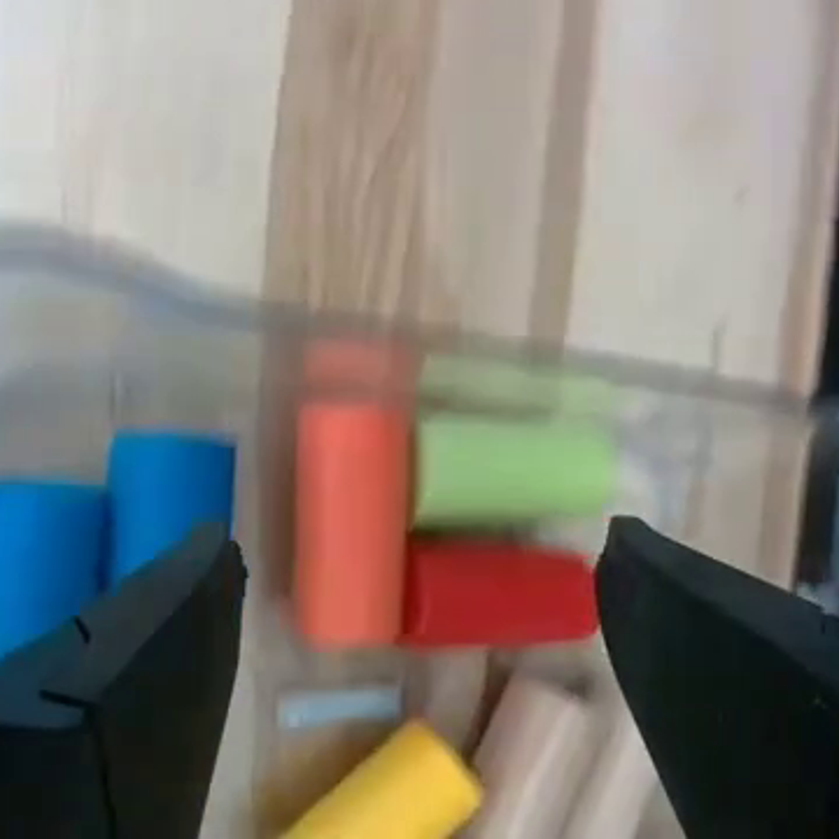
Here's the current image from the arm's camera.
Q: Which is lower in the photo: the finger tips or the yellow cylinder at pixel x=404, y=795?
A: The yellow cylinder at pixel x=404, y=795 is lower in the photo.
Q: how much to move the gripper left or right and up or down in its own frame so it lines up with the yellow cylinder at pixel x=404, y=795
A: Shift 0.5 cm to the right and 10.8 cm down.
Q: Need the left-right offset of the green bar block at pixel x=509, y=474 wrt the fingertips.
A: 3.3 cm to the right, roughly.
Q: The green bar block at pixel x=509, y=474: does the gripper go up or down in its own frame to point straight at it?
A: In gripper coordinates, pointing straight at the green bar block at pixel x=509, y=474 requires the gripper to move down.
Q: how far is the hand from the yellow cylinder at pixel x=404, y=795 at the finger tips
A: The gap is 12.4 cm.
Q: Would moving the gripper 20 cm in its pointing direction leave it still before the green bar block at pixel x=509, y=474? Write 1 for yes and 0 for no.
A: 0
